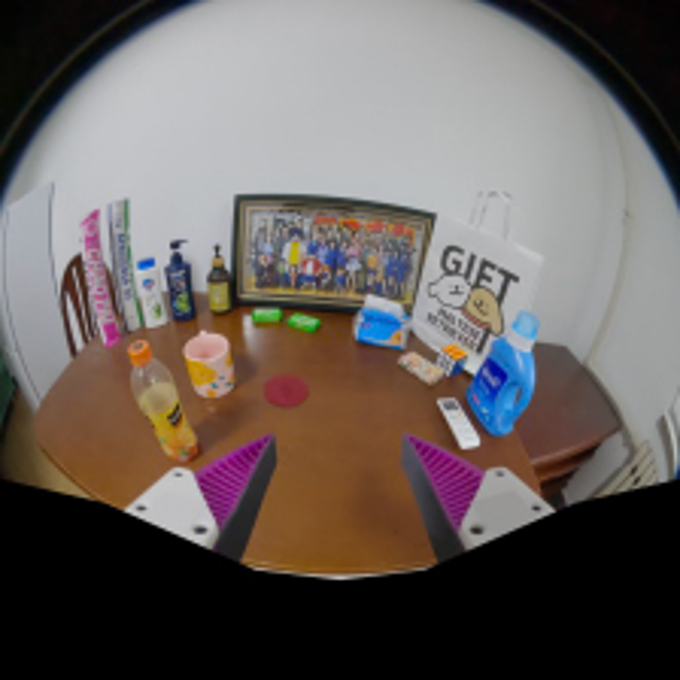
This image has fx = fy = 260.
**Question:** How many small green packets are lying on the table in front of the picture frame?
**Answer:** There are two small green packets.

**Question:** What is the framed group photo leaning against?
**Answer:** The white wall

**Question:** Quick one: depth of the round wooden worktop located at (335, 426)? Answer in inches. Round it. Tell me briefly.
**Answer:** Roughly 18 in.

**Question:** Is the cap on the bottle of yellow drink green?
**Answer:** No, the cap on the bottle of yellow drink is orange.

